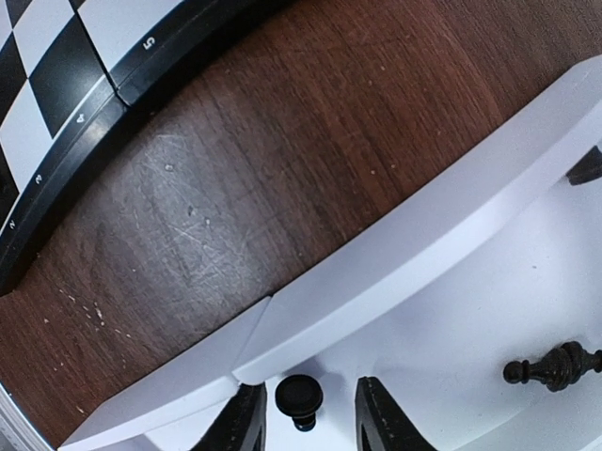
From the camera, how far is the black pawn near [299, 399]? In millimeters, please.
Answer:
approximately 90mm
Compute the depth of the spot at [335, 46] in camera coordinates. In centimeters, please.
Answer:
approximately 8.1cm
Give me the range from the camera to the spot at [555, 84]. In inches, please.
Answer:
approximately 2.8in
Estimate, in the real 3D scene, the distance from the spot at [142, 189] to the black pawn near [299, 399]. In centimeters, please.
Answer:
approximately 8.6cm
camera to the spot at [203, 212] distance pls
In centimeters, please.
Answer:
approximately 9.7cm
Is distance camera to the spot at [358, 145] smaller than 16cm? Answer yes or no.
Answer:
yes
